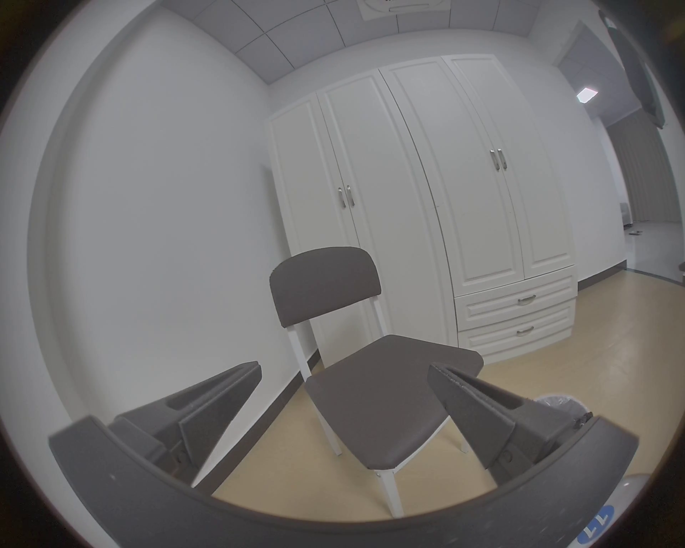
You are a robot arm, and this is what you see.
Prompt: Depth to point (200, 239), please.
a) 71.6 cm
b) 34.6 cm
c) 307.3 cm
d) 148.3 cm
Response: a

Prompt: Depth to point (394, 261), please.
a) 60.4 cm
b) 87.4 cm
Response: b

Prompt: Depth to point (250, 280), please.
a) 191.5 cm
b) 98.8 cm
Response: b

Prompt: Depth to point (199, 371), please.
a) 34.0 cm
b) 20.1 cm
c) 57.5 cm
d) 11.8 cm
Response: c

Prompt: Depth to point (212, 148), please.
a) 44.2 cm
b) 80.4 cm
c) 146.4 cm
Response: b

Prompt: Depth to point (317, 212), please.
a) 94.5 cm
b) 25.9 cm
c) 49.5 cm
Response: a

Prompt: Compute the depth of point (476, 165) in camera coordinates.
a) 127.7 cm
b) 67.7 cm
c) 240.9 cm
Response: b

